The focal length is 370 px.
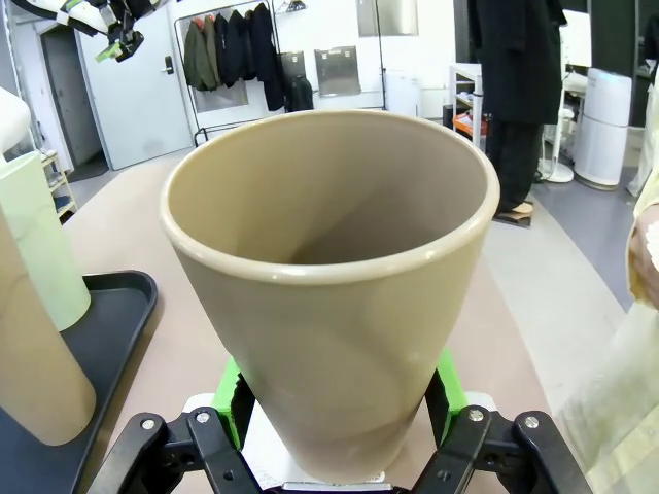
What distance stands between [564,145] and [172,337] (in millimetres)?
3255

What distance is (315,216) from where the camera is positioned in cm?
13.2

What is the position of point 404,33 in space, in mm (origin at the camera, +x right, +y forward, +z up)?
(724, 3216, 2231)

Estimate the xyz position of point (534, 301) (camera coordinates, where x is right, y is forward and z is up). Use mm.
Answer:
(859, 1411, -187)

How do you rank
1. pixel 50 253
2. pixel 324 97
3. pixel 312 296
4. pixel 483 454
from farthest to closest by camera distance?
pixel 324 97 > pixel 50 253 > pixel 483 454 > pixel 312 296

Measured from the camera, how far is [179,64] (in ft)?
10.855

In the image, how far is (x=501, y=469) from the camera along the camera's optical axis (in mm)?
87

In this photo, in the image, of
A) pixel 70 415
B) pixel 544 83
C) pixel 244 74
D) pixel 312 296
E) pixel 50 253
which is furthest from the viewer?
pixel 244 74

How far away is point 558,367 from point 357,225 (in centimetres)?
133.9

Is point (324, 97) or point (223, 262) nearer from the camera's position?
point (223, 262)

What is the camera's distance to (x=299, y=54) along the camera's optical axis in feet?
10.938

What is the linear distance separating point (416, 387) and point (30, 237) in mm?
309

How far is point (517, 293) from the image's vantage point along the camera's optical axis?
146.5 centimetres

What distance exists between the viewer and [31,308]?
0.165 metres

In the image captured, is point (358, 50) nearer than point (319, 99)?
Yes

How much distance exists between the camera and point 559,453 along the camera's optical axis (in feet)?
0.242

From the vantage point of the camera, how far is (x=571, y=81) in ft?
7.209

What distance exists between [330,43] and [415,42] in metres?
0.858

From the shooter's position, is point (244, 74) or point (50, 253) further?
point (244, 74)

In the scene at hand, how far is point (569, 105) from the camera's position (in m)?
2.301

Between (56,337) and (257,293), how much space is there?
21.2 centimetres

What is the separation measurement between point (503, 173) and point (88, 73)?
411.6 cm

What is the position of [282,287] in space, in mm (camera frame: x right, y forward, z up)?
(-8, 61, -5)
